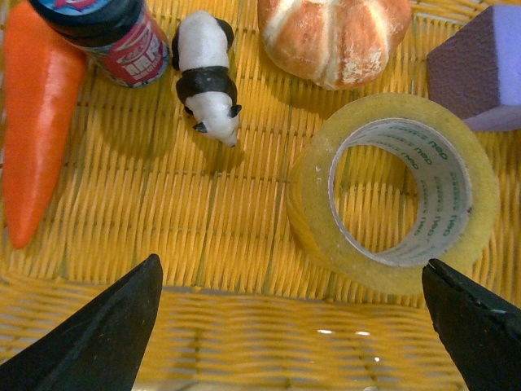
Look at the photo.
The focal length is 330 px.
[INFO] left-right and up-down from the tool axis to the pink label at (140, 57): 7.6 centimetres left; 4.8 centimetres up
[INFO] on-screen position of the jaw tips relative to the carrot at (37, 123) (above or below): below
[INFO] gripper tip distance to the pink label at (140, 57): 14.9 centimetres
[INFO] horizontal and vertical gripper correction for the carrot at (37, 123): 13.4 centimetres left; 1.6 centimetres up
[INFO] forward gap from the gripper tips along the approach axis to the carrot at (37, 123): 10.1 centimetres
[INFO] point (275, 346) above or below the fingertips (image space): below
